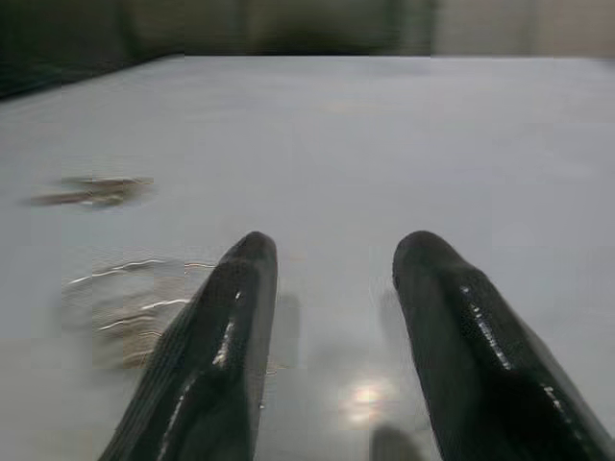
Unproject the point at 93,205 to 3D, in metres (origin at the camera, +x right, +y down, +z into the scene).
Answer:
(-0.139, -0.013, 0.252)

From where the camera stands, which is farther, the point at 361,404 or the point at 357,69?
the point at 357,69

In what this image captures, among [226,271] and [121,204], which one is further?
[121,204]

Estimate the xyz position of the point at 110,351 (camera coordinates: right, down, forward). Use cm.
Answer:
(-7.5, 4.8, 14.7)

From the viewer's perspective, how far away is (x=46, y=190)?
269mm

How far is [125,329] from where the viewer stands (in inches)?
6.17

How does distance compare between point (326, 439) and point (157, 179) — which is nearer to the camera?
point (326, 439)

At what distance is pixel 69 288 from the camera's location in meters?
0.178

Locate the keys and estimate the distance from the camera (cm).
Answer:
[90,191], 26.8 cm

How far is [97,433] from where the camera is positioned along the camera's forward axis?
4.68 inches

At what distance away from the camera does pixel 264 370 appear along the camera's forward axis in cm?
8.4

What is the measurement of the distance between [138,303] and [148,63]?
824 mm

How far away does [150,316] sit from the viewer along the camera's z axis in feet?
0.534

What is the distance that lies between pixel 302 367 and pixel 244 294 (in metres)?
0.080

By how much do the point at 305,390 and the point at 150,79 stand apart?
680 millimetres

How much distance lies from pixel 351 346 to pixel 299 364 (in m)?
0.021

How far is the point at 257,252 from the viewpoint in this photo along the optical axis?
87mm

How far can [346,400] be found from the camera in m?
0.128
